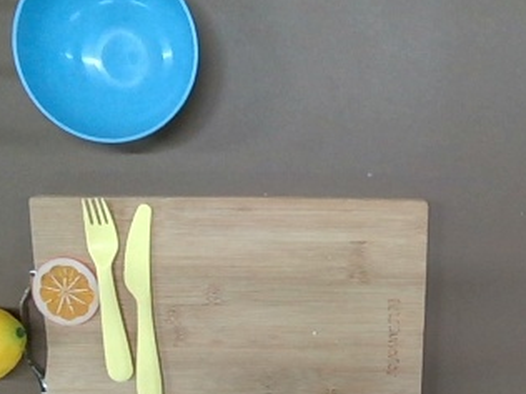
(1) How wide must the gripper open to fit around the orange located at <62, 285>? Tell me briefly.
Solution: Maybe 55 mm.
(2) How far off is the cutting board located at <288, 298> from the orange located at <62, 285>? Tell me briefly.
Solution: Roughly 190 mm.
